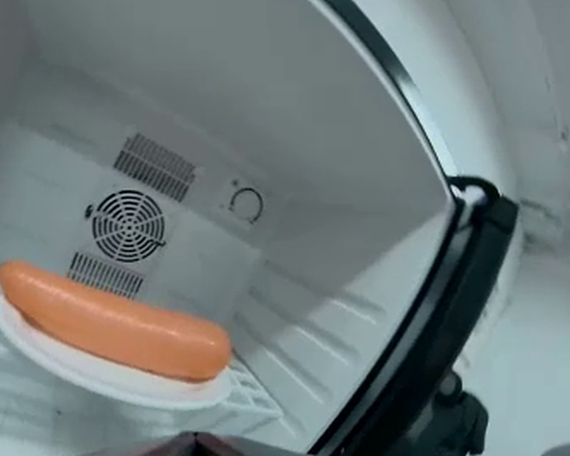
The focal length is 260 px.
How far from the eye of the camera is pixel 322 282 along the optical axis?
270mm

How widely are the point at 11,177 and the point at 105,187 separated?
10.3cm

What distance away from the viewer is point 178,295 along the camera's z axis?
29.7cm

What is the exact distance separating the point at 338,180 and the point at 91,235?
0.868ft

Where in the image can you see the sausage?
(113,323)

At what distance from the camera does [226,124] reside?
268mm

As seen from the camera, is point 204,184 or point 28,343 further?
point 204,184

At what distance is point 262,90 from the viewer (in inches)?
7.95

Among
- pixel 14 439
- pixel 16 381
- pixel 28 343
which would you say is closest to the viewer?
pixel 28 343

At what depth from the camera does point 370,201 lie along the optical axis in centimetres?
27.0

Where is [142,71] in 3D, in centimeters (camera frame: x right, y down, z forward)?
(-11.5, -15.2, 20.8)

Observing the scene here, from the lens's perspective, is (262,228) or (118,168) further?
(262,228)

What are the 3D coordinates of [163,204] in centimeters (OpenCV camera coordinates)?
(-13.5, -3.2, 27.9)

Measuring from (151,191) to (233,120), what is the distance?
0.380 feet

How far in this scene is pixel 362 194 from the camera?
0.896 feet

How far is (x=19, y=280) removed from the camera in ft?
0.32

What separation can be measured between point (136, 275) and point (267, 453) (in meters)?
0.26

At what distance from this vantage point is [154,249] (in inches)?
10.78
